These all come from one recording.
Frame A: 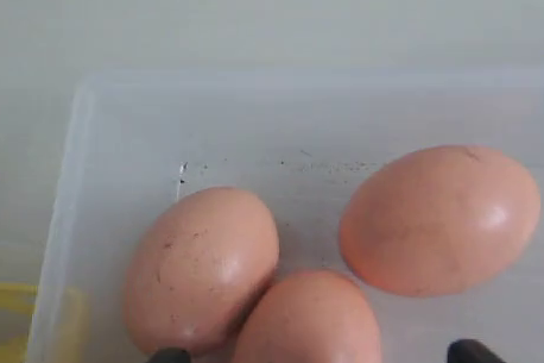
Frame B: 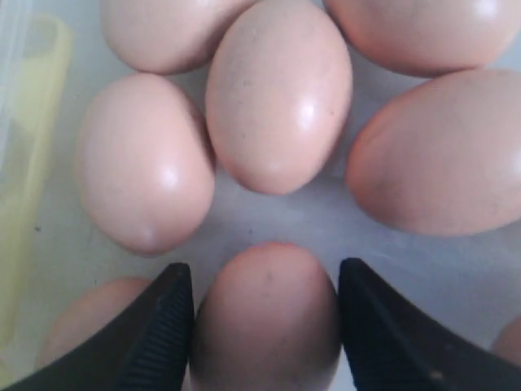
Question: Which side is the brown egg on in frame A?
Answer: right

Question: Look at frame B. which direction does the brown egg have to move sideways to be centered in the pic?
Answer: right

